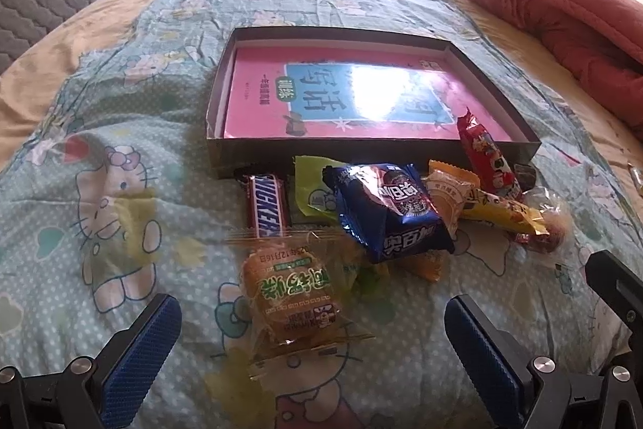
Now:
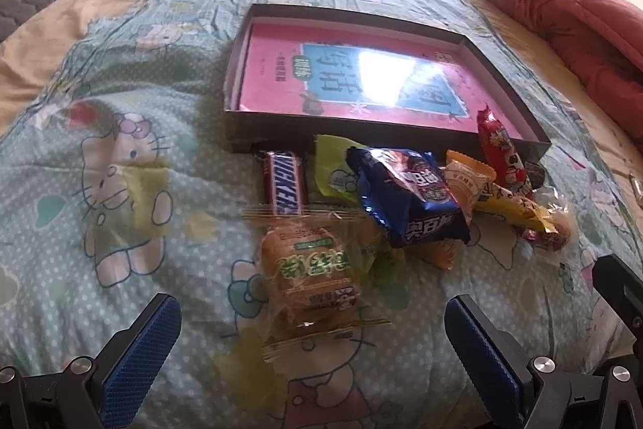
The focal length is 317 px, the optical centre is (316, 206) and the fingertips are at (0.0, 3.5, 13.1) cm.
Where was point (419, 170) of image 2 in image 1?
[398, 184]
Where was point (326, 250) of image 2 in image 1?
[305, 270]
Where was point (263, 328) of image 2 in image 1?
[248, 347]
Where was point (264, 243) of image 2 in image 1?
[245, 266]
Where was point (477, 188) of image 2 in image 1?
[461, 196]
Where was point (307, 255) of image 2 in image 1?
[286, 275]
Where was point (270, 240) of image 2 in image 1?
[252, 262]
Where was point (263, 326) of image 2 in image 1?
[248, 345]
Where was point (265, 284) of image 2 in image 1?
[248, 305]
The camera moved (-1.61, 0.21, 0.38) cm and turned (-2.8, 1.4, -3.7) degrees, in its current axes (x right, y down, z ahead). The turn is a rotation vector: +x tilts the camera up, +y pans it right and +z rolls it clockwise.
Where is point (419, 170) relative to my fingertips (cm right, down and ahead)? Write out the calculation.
In image 1: (398, 184)
Lens distortion: too large to triangulate
Estimated depth ≈ 18.1 cm
Right of the camera ≈ 6.1 cm
Down from the camera ≈ -2.1 cm
Offset = (right, down, depth) - fingertips = (6.1, -2.1, 18.1) - (0.0, 3.5, 13.1) = (6.1, -5.6, 5.0) cm
Would closing now pinch that exact spot? no
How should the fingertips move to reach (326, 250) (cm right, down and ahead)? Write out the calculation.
In image 1: (305, 270)
Lens distortion: small
Without the rotation = (305, 270) rotated by (2.8, -1.4, 3.7) degrees = (294, 253)
Parallax in x = 294 - 326 = -32 px
Pixels from centre = 294 - 316 = -22 px
Depth = (focal length × move right - pixels from centre × move ahead) / parallax = (317 × (-1.61) - (-22) × 0.38) / (-32) = (-510.37 - (-8.36)) / (-32) = -502.01 / (-32) = 15.7 cm
Right of the camera = (x - centre x) × depth / focal length = (326 - 316) × 15.7 / 317 = 0.5 cm
Down from the camera = (y - centre y) × depth / focal length = (250 - 206) × 15.7 / 317 = 2.2 cm
Offset = (right, down, depth) - fingertips = (0.5, 2.2, 15.7) - (0.0, 3.5, 13.1) = (0.5, -1.3, 2.6) cm
Would closing now pinch that exact spot? no
